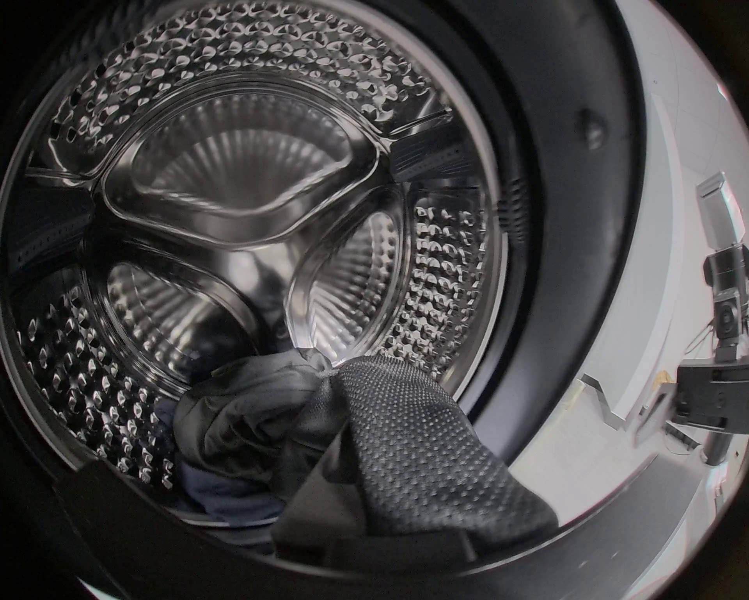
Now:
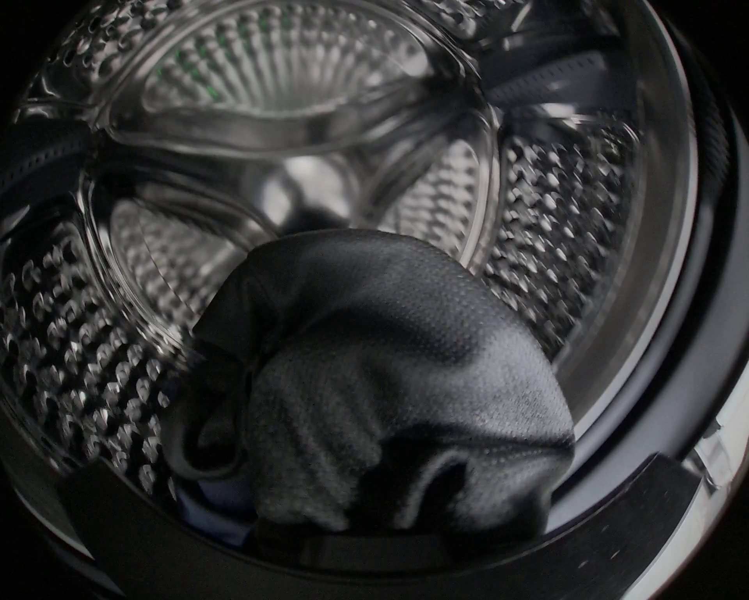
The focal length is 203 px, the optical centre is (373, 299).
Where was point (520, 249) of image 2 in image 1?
[426, 286]
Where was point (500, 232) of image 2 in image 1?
[412, 274]
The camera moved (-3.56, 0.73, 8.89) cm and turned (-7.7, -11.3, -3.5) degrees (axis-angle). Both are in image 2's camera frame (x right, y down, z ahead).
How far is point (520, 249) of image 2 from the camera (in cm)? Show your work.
Match in image 1: (426, 286)
Lens distortion: too large to triangulate
Depth by eye ≈ 23.3 cm
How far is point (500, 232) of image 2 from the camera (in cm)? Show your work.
Match in image 1: (412, 274)
Lens distortion: too large to triangulate
Depth by eye ≈ 26.1 cm
